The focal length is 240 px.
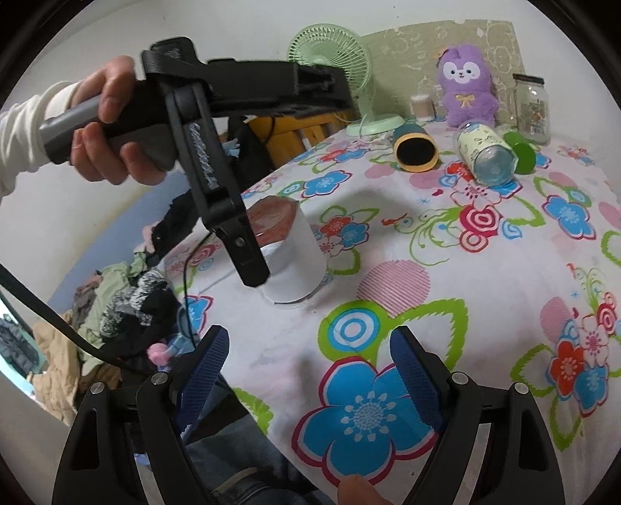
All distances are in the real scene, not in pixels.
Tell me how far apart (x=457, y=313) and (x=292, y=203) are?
0.15 metres

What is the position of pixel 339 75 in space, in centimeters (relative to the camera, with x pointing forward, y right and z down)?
(11.2, 1.8, -11.6)

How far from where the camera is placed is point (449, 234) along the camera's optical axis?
0.654ft

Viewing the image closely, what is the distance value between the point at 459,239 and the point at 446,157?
20.9 cm

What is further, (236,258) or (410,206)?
(410,206)

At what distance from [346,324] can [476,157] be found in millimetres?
235

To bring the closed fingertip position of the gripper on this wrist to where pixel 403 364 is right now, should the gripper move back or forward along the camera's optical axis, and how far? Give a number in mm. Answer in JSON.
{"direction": "back", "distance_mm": 34}

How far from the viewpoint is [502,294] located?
0.14 m

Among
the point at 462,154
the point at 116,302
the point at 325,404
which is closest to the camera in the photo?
the point at 325,404

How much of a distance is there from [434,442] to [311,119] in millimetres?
948

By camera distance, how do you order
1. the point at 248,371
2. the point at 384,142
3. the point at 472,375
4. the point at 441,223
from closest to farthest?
the point at 472,375 → the point at 248,371 → the point at 441,223 → the point at 384,142

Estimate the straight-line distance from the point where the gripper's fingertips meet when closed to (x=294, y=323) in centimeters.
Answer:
7.0

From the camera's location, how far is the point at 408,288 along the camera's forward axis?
17.8 centimetres

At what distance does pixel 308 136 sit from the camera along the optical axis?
0.86 metres

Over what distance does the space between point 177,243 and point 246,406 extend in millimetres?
1087

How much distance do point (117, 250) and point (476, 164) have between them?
1548 millimetres

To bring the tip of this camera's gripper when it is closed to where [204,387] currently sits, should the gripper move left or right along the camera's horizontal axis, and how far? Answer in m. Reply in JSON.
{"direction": "left", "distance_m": 0.044}

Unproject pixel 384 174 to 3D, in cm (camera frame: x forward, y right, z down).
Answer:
(33.3, 11.4, -13.8)

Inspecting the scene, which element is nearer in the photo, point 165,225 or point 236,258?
point 236,258

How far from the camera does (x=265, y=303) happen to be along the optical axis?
226 mm

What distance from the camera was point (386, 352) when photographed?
5.79 inches

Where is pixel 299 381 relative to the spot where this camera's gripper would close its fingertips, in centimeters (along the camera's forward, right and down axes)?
(2.6, -0.8, 4.5)

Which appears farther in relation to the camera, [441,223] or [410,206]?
[410,206]

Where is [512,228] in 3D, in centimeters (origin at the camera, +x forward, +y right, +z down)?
(16.8, 19.9, -3.6)

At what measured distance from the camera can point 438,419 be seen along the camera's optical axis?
0.191ft

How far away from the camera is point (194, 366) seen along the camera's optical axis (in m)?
0.08

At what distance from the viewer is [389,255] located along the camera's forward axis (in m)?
0.21
